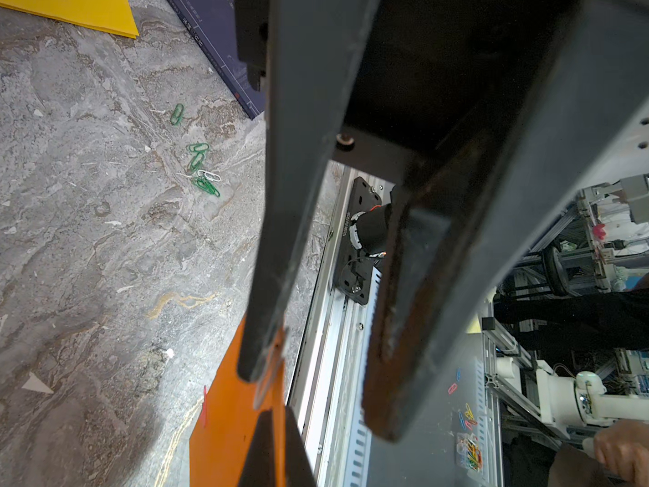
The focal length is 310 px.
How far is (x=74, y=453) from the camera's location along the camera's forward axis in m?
0.186

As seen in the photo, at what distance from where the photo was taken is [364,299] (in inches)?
17.85

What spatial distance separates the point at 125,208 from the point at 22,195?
0.229ft

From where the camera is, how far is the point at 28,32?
22.0 centimetres

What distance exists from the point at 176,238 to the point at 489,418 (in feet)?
2.316

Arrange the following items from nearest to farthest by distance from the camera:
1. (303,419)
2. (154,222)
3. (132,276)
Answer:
1. (132,276)
2. (154,222)
3. (303,419)

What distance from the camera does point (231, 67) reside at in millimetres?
366

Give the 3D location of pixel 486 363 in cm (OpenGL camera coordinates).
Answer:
(34.5, -24.7, -73.3)

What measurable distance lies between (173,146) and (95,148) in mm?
73

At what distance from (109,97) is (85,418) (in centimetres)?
25.5

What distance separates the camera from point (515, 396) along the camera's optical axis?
76.6cm

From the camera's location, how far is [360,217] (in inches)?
18.13

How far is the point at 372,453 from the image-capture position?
1.331 feet

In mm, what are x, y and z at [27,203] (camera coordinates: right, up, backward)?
(-221, 28, -195)

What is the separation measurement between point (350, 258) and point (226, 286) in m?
0.196

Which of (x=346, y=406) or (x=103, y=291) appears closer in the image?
(x=103, y=291)

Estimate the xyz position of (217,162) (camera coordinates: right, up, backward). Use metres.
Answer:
(-0.122, 0.085, -0.331)

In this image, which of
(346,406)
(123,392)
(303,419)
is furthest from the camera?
(346,406)

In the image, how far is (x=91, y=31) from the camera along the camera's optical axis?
258mm

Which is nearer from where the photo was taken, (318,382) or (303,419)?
(303,419)

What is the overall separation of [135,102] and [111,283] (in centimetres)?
16.7

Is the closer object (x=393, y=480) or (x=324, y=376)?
(x=324, y=376)

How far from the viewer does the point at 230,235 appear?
1.057 feet
